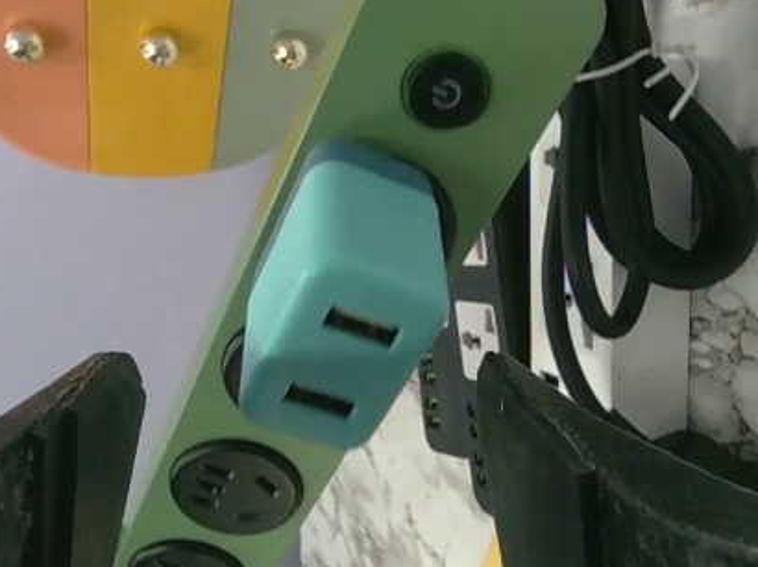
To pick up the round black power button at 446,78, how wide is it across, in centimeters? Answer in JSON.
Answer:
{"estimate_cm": 1.5}
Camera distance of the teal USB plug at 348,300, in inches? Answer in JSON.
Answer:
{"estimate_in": 5.0}
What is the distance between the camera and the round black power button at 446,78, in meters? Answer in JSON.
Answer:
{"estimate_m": 0.144}
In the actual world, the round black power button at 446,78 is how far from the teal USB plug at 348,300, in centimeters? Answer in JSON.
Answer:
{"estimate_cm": 4.6}
